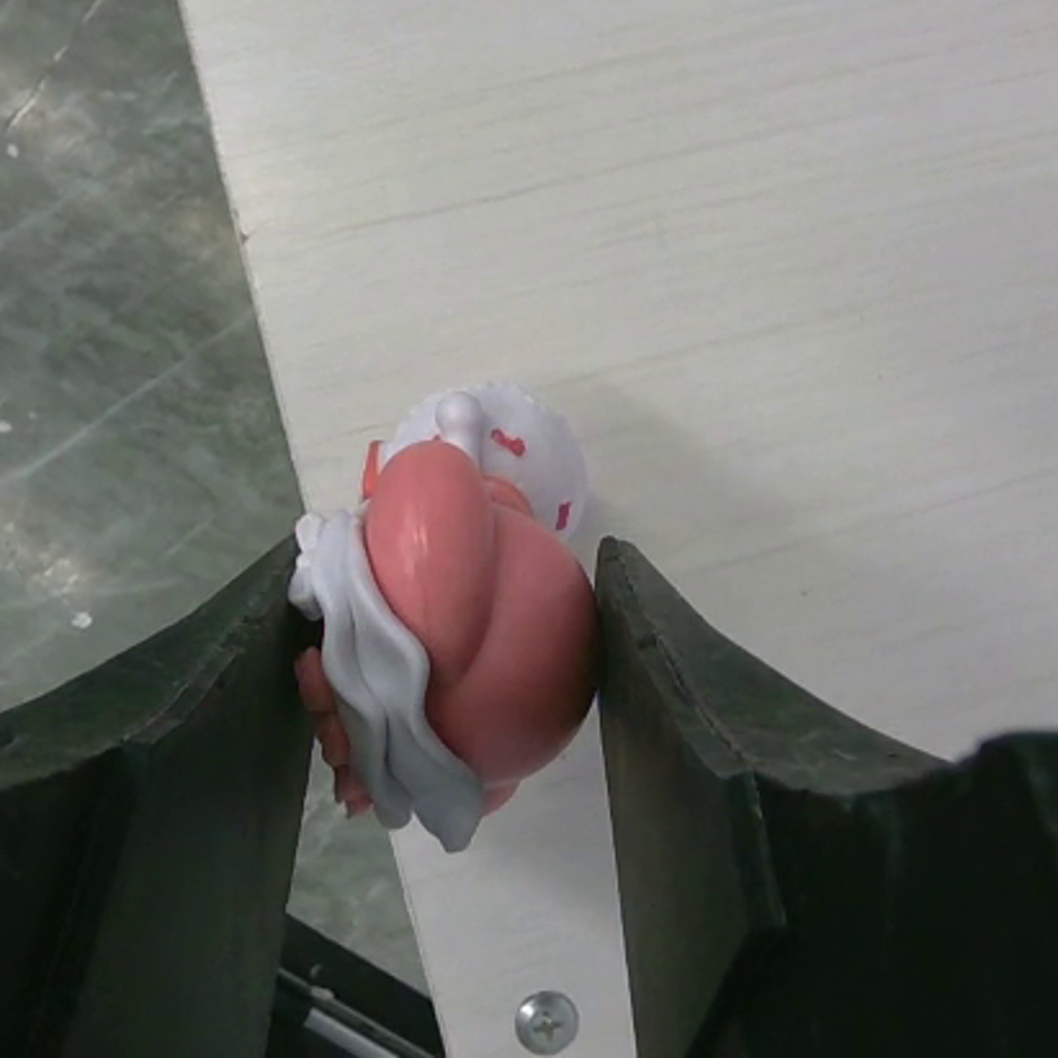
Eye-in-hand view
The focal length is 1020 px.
Operator: how big is the pink toy at column 451, row 678 lengthwise
(in cm) Just the number.
Robot: 6.6
Operator: check: width of the pink toy at column 451, row 678 < 2 cm? Answer yes or no.
Robot: No
Operator: what is distance of the pink toy at column 451, row 678 to the camera
(in cm) Just the number.
Robot: 12.0
